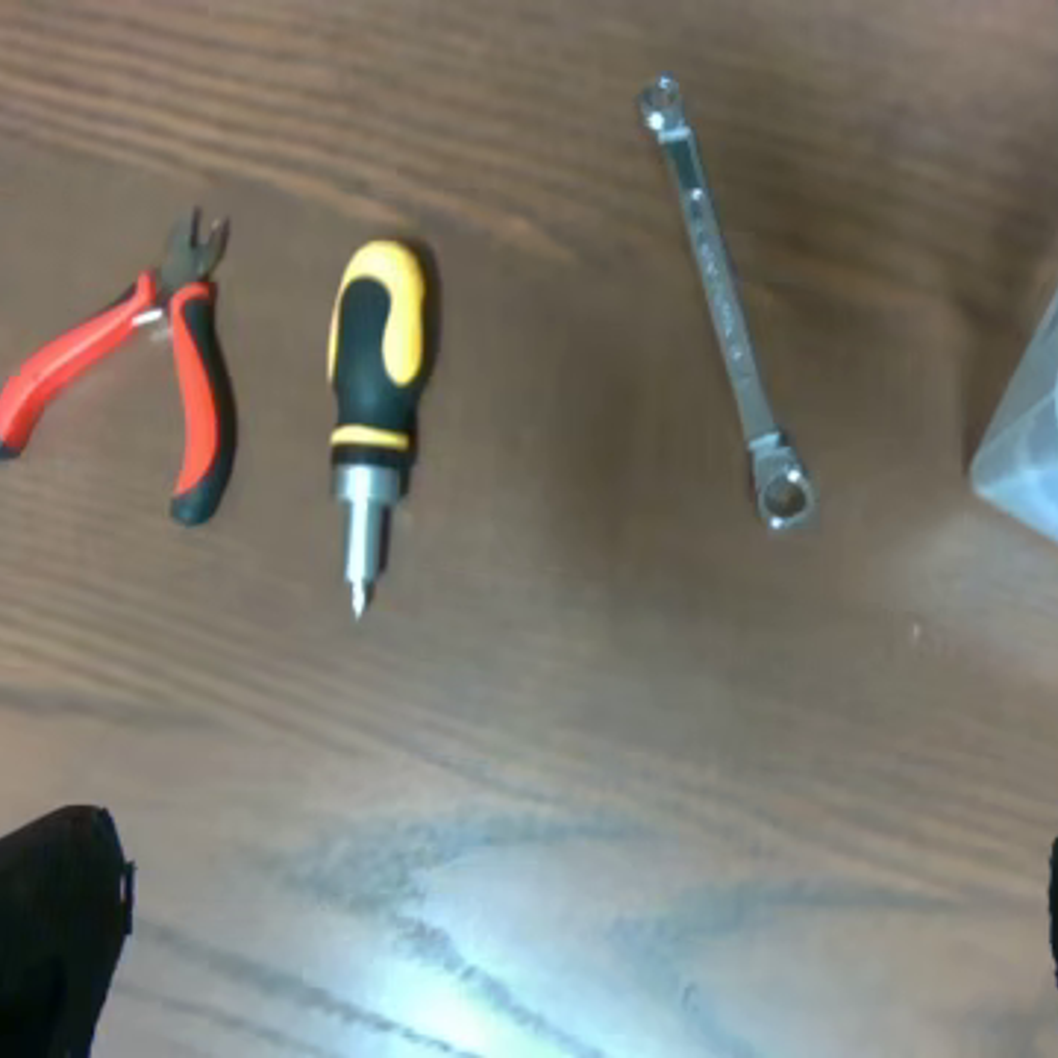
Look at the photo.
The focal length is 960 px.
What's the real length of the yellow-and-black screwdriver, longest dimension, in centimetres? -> 10.6
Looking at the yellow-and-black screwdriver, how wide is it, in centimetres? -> 2.4
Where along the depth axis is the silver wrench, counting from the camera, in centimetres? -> 31.8
